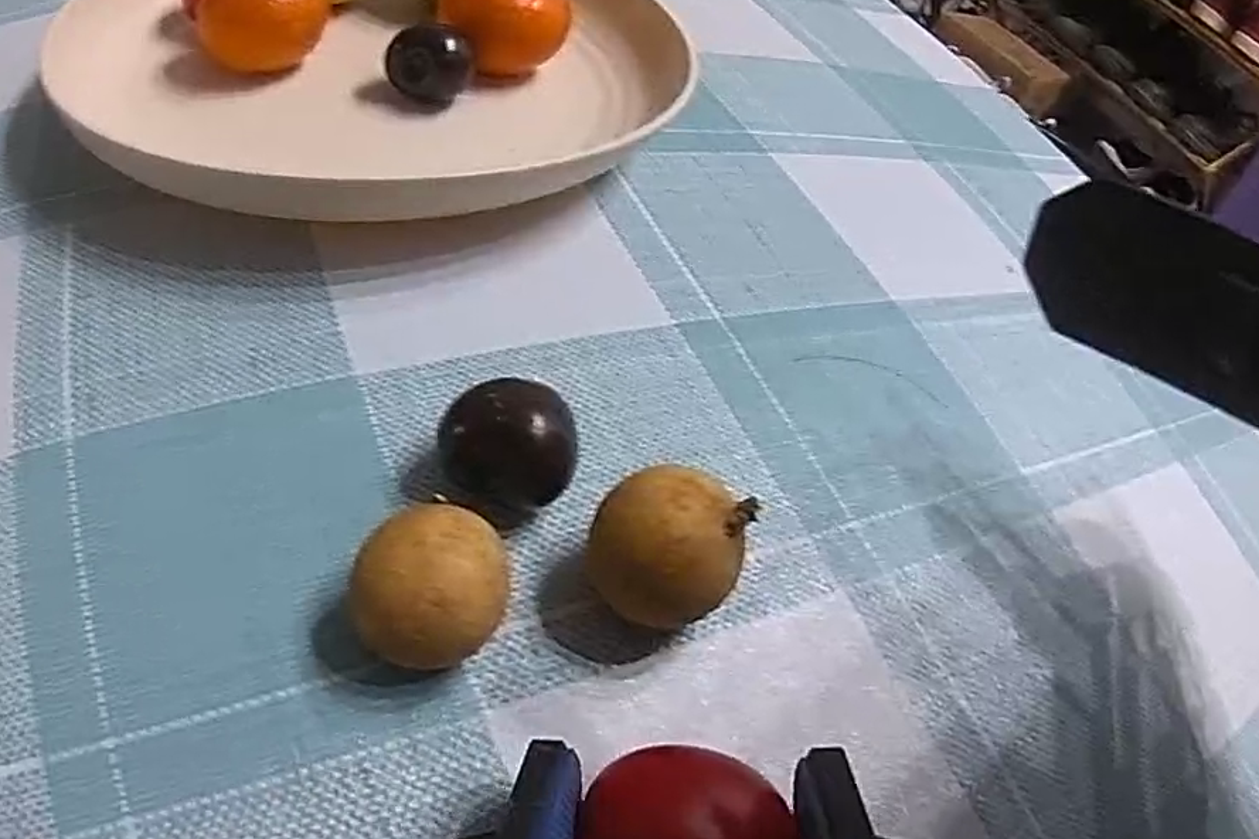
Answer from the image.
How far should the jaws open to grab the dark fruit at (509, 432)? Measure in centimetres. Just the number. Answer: 2.4
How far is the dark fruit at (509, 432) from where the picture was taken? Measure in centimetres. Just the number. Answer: 14.6
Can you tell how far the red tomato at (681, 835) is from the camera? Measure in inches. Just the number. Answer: 4.4
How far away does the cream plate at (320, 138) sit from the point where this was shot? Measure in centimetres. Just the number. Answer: 20.1
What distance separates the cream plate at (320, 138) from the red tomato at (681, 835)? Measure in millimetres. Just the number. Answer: 198
